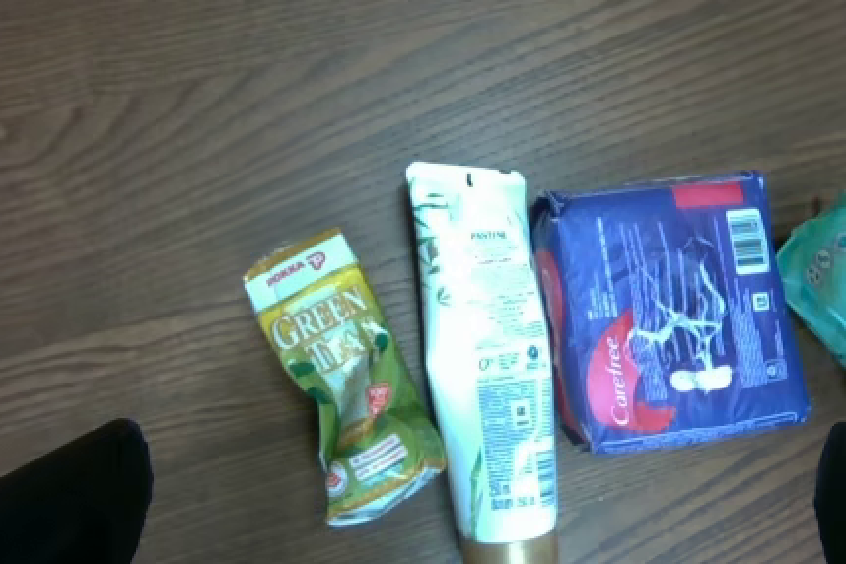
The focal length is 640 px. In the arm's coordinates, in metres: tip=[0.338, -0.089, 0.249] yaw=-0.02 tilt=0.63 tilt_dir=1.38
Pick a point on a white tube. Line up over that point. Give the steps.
White tube: at (486, 338)
Spot straight below the gripper: (411, 373)
Offset right in the picture: about 0.036 m
Offset up in the picture: about 0.018 m
Picture right, in the arm's axes = (cos(yaw), sin(yaw)) = (cos(-0.02), sin(-0.02)) = (1.000, -0.020)
Picture up, in the arm's axes = (-sin(yaw), cos(yaw)) = (0.020, 1.000)
Move = offset right * picture right + offset up * picture up = 0.036 * (1.000, -0.020) + 0.018 * (0.020, 1.000) = (0.036, 0.017) m
Target = tip + move = (0.338, -0.089) + (0.036, 0.017) = (0.374, -0.072) m
Distance to move = sqrt(0.036^2 + 0.017^2) = 0.040 m
Already lined up (within 0.02 m)? 0.040 >= 0.02, so no
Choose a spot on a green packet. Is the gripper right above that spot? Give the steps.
Green packet: at (320, 316)
Spot straight below the gripper: (411, 373)
Offset right in the picture: about -0.045 m
Offset up in the picture: about 0.026 m
Picture right, in the arm's axes = (cos(yaw), sin(yaw)) = (cos(-0.02), sin(-0.02)) = (1.000, -0.020)
Picture up, in the arm's axes = (-sin(yaw), cos(yaw)) = (0.020, 1.000)
Move = offset right * picture right + offset up * picture up = -0.045 * (1.000, -0.020) + 0.026 * (0.020, 1.000) = (-0.044, 0.027) m
Target = tip + move = (0.338, -0.089) + (-0.044, 0.027) = (0.294, -0.062) m
Distance to move = sqrt((-0.044)^2 + 0.027^2) = 0.052 m
Lined up (within 0.02 m)? 0.052 >= 0.02, so no
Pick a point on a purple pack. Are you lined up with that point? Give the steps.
Purple pack: at (679, 375)
Spot straight below the gripper: (411, 373)
Offset right in the picture: about 0.126 m
Offset up in the picture: about 0.001 m
Picture right, in the arm's axes = (cos(yaw), sin(yaw)) = (cos(-0.02), sin(-0.02)) = (1.000, -0.020)
Picture up, in the arm's axes = (-sin(yaw), cos(yaw)) = (0.020, 1.000)
Move = offset right * picture right + offset up * picture up = 0.126 * (1.000, -0.020) + 0.001 * (0.020, 1.000) = (0.126, -0.002) m
Target = tip + move = (0.338, -0.089) + (0.126, -0.002) = (0.464, -0.091) m
Distance to move = sqrt(0.126^2 + (-0.002)^2) = 0.126 m
Lined up (within 0.02 m)? 0.126 >= 0.02, so no
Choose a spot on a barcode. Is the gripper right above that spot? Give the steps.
Barcode: at (750, 245)
Spot straight below the gripper: (411, 373)
Offset right in the picture: about 0.166 m
Offset up in the picture: about 0.064 m
Picture right, in the arm's axes = (cos(yaw), sin(yaw)) = (cos(-0.02), sin(-0.02)) = (1.000, -0.020)
Picture up, in the arm's axes = (-sin(yaw), cos(yaw)) = (0.020, 1.000)
Move = offset right * picture right + offset up * picture up = 0.166 * (1.000, -0.020) + 0.064 * (0.020, 1.000) = (0.167, 0.061) m
Target = tip + move = (0.338, -0.089) + (0.167, 0.061) = (0.505, -0.028) m
Distance to move = sqrt(0.167^2 + 0.061^2) = 0.178 m
Lined up (within 0.02 m)? 0.178 >= 0.02, so no
